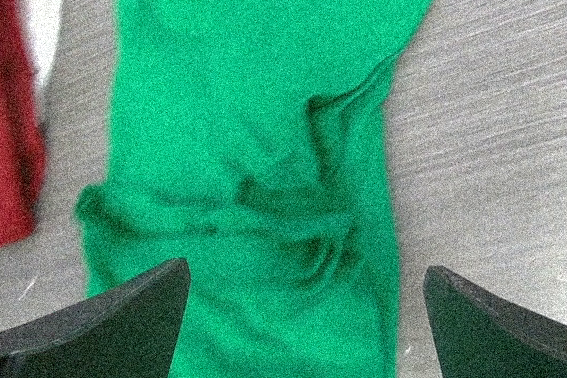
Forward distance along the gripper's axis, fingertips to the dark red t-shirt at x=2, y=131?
17.4 centimeters
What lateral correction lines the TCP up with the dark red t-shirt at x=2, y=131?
Left 23.5 centimeters
